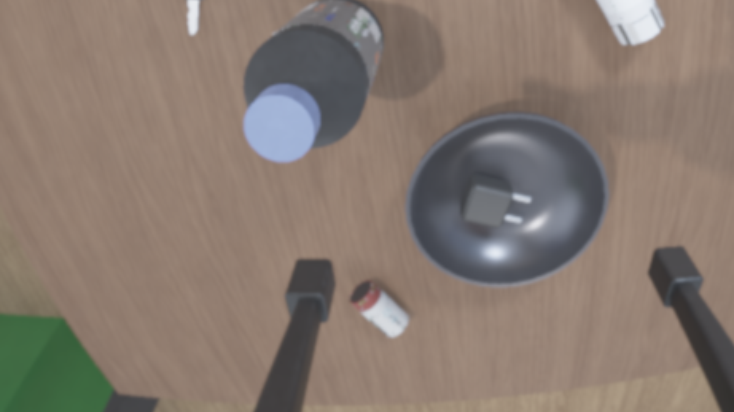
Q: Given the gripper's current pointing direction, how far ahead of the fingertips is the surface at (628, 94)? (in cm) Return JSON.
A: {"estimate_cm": 22}
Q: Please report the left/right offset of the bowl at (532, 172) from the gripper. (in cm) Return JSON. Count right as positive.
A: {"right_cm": 6}
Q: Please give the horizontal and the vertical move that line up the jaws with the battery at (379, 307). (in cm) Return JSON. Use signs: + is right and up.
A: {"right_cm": -6, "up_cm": -21}
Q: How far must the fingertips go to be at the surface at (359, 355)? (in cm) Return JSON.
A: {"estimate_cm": 39}
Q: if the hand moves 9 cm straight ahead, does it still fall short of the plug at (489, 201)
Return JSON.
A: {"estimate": true}
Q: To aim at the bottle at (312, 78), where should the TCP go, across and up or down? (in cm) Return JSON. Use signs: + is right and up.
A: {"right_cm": -7, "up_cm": 2}
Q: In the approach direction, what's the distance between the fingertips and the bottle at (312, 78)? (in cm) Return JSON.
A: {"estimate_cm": 10}
